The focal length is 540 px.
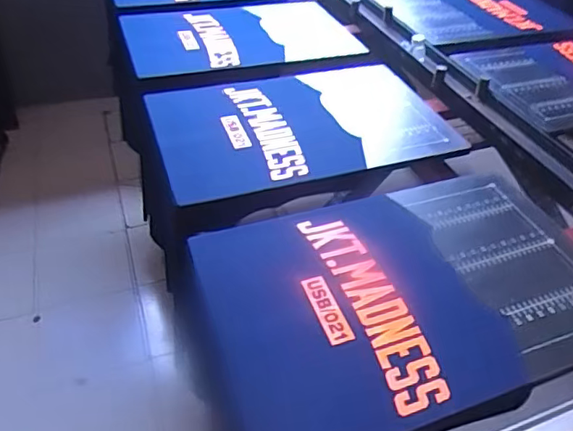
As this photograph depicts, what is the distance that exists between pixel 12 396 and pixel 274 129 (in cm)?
106.9

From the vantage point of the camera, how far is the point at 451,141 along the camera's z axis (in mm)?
1072

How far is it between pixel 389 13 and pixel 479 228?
797 mm

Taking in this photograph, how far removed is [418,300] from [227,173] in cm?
40.3

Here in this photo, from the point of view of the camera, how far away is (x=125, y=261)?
1.847 meters

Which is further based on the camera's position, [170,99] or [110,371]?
[110,371]

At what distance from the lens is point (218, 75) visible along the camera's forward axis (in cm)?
123.3

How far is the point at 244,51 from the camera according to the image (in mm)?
1353

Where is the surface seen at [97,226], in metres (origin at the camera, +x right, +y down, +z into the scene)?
(-0.636, 0.034, 1.907)

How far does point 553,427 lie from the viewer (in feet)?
1.982

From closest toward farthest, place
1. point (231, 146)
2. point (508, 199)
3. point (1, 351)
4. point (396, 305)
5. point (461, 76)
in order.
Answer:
point (396, 305)
point (508, 199)
point (231, 146)
point (461, 76)
point (1, 351)

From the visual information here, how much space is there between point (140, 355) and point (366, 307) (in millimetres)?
1104

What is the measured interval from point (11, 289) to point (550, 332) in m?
1.543

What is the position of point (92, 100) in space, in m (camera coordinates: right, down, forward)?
(-0.786, -0.470, 2.254)

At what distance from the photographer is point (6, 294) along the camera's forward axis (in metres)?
1.704

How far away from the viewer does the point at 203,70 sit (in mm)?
1274

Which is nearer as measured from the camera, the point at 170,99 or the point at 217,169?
the point at 217,169

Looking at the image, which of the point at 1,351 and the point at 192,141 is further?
the point at 1,351

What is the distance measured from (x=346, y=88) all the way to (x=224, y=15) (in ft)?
1.364

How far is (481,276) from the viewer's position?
0.814 m

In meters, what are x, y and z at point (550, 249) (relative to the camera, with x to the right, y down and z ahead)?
(0.422, 0.055, 0.845)

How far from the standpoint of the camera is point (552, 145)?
3.477 ft

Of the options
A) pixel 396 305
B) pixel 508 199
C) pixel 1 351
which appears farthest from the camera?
pixel 1 351
